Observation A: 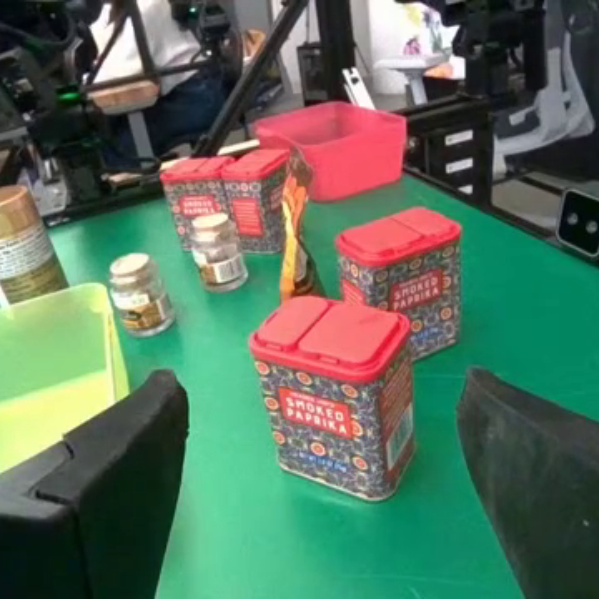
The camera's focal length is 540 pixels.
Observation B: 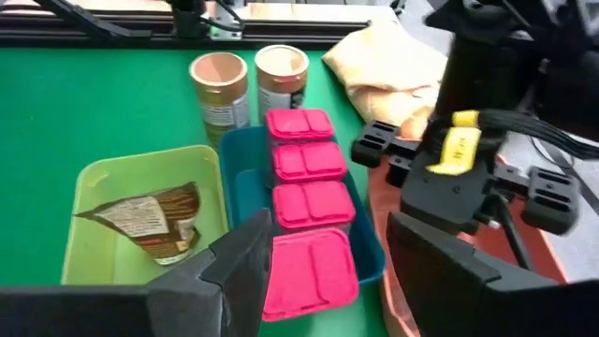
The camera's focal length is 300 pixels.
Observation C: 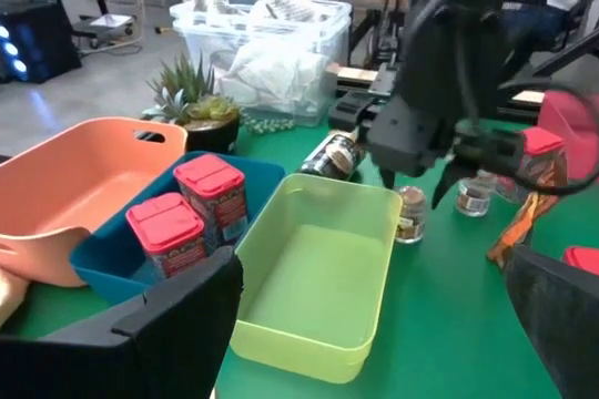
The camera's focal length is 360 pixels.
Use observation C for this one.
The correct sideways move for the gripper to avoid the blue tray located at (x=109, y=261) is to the right.
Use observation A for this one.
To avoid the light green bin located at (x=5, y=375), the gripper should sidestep right.
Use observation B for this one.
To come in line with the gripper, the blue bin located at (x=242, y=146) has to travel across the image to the right.
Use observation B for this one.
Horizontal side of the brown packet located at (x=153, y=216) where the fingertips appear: right
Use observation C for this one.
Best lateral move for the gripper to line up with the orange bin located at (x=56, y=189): left.
